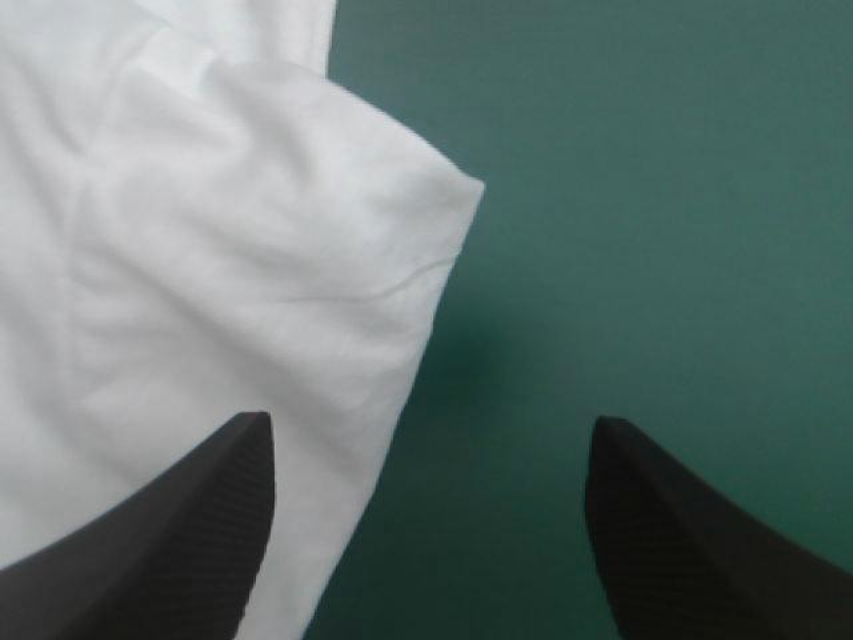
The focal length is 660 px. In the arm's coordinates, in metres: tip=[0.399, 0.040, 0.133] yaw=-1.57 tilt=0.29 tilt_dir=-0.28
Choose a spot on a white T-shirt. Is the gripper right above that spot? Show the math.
White T-shirt: at (229, 239)
Going straight down, the gripper lands at: (414, 397)
Error right in the image ~ -0.043 m
Error up in the image ~ 0.040 m
Image right, in the arm's axes = (cos(yaw), sin(yaw)) = (cos(-1.57), sin(-1.57)) = (0.001, -1.000)
Image up, in the arm's axes = (-sin(yaw), cos(yaw)) = (1.000, 0.001)
Move = error right * image right + error up * image up = -0.043 * (0.001, -1.000) + 0.040 * (1.000, 0.001) = (0.040, 0.043) m
Goal = tip + move = (0.399, 0.040) + (0.040, 0.043) = (0.439, 0.083) m
Distance to move = sqrt(0.040**2 + 0.043**2) = 0.059 m
Lined up (within 0.02 m)? 0.059 >= 0.02, so no
